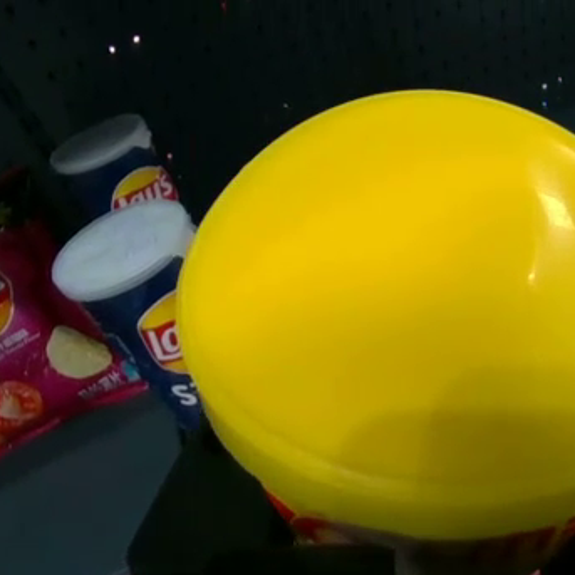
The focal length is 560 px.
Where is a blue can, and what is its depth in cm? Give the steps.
Location: (104, 158)
Edges: (75, 191), (154, 154)
Size in the image = √((154 - 75)² + (191 - 154)²) = 87 px
True size ≈ 6.0 cm
Distance = focal length · true size / size in the image = 560 · 6.0 / 87 = 38.6 cm
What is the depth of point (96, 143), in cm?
39.9
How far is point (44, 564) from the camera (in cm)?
39.8
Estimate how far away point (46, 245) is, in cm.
49.4
